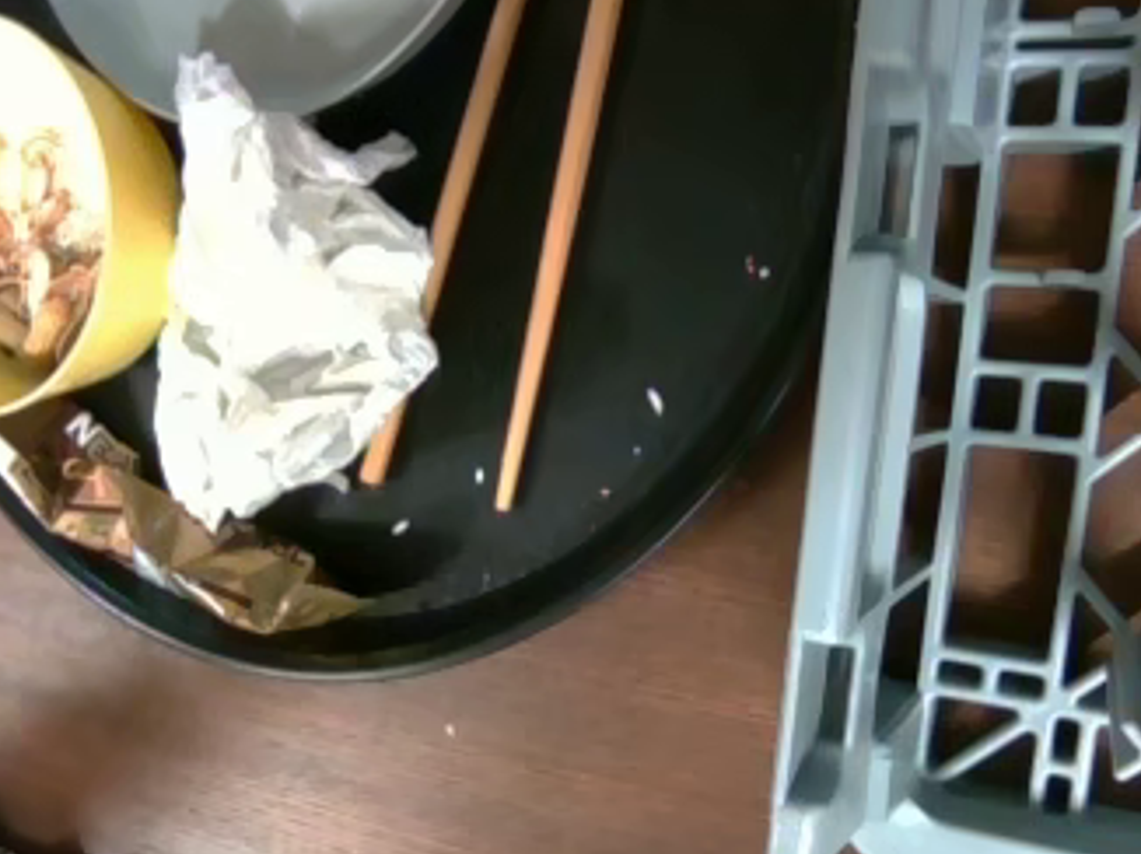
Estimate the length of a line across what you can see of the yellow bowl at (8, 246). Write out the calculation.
Actual size ≈ 11.9 cm
Endpoints: (8, 22), (8, 411)
Size in pixels = 411 - 22 = 389 px
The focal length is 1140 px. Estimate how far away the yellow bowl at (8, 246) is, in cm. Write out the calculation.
Distance from the camera = focal length * actual size / size in pixels = 1140 * 11.9 / 389 = 34.9 cm
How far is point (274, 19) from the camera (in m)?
0.34
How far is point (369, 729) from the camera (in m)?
0.37
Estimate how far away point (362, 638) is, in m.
0.34
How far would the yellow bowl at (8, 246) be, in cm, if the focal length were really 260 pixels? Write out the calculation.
Distance from the camera = focal length * actual size / size in pixels = 260 * 11.9 / 389 = 8.0 cm
